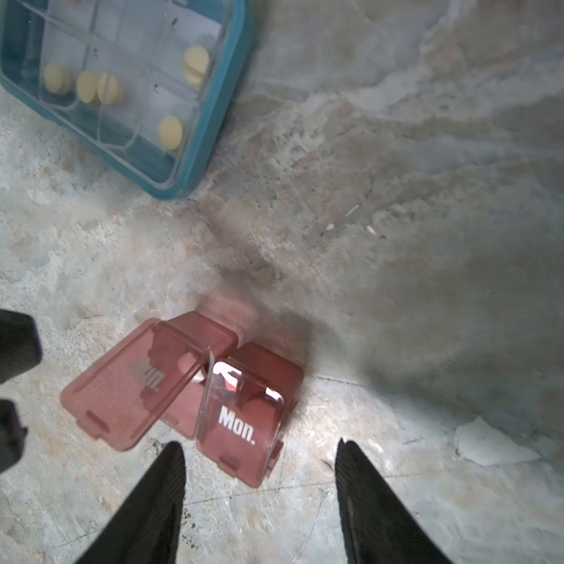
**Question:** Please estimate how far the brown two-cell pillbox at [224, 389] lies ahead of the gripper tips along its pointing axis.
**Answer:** 0.7 inches

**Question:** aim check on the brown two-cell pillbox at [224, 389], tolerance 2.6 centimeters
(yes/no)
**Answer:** yes

